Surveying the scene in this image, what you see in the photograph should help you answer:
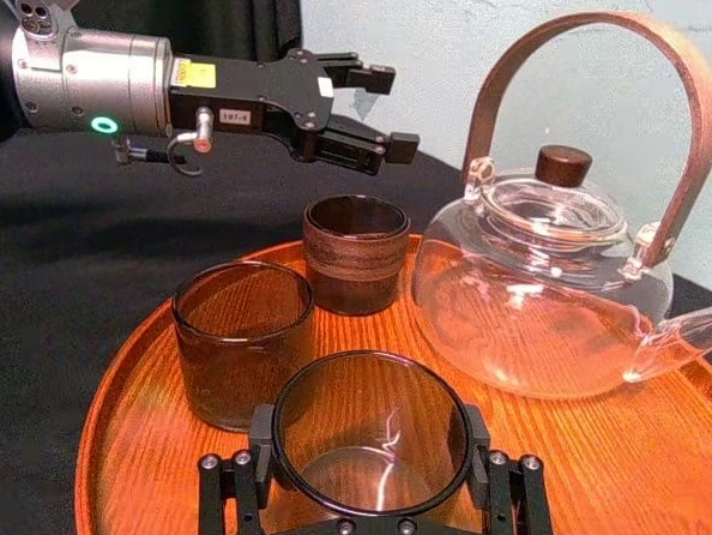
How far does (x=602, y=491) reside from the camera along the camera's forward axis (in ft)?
0.707

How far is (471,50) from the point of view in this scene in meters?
0.571

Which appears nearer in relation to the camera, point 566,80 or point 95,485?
point 95,485

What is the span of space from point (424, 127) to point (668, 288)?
484mm

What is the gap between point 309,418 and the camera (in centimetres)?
18.5

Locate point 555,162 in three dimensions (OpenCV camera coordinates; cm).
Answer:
(10.4, -5.5, 24.7)

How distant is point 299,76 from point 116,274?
199 millimetres

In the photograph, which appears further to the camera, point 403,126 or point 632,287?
point 403,126

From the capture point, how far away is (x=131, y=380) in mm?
247

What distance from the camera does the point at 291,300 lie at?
25.6cm

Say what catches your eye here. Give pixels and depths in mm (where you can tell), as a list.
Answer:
- yellow sticker (198,73): 288 mm
- tray (635,464): 229 mm
- ribbed glass (354,253)
- small white label (230,118): 294 mm

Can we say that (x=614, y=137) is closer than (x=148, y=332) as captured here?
No

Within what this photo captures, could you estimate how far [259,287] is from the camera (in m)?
0.261

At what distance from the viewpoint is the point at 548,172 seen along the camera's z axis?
0.253m

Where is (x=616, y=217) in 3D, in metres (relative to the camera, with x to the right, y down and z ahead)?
(0.137, -0.026, 0.249)

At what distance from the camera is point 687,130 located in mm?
393

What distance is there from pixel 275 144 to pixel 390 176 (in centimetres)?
18.7

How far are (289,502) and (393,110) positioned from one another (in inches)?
26.06
